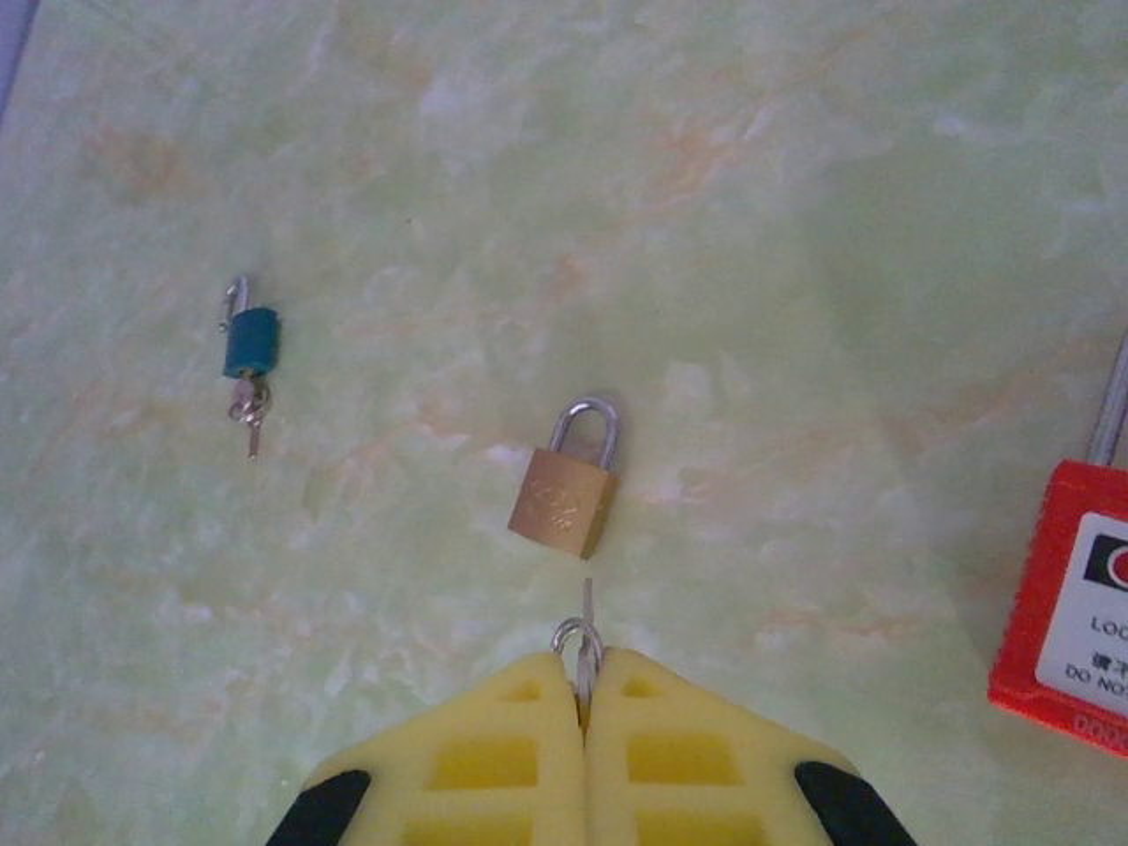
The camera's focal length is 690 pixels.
Question: Suppose the teal padlock seen at (249,341) and the red safety padlock seen at (1076,600) were shifted, keeping their distances from the camera, so it looked straight through both. Which would be at the back, the red safety padlock seen at (1076,600) or the teal padlock seen at (249,341)?
Answer: The teal padlock.

Question: On which side should I place a label so it sits over the red safety padlock seen at (1076,600), left or right?
Answer: Right.

Question: To set a cup at the far left of the pair in the image, next to which object should it go, the red safety padlock seen at (1076,600) or the small brass padlock seen at (566,487)?
Answer: The small brass padlock.

Question: Would pulling the teal padlock seen at (249,341) to the left bring it closer to the centre of the photo?
Answer: No.

Question: A robot ignoring depth compares the image sizes of the small brass padlock seen at (566,487) and the teal padlock seen at (249,341). Would it overestimate or underestimate the true size of the teal padlock seen at (249,341) relative to the small brass padlock seen at (566,487)?
Answer: Underestimate.

Question: If you stood behind the lens, would the small brass padlock seen at (566,487) be on your right compared to the teal padlock seen at (249,341)?
Answer: Yes.

